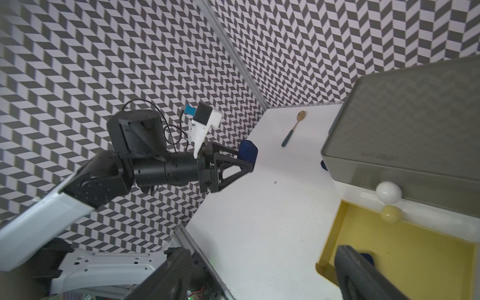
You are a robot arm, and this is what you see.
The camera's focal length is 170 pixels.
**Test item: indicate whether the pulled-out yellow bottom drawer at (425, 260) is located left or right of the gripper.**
right

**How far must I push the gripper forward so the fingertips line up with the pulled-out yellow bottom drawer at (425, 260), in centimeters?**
12 cm

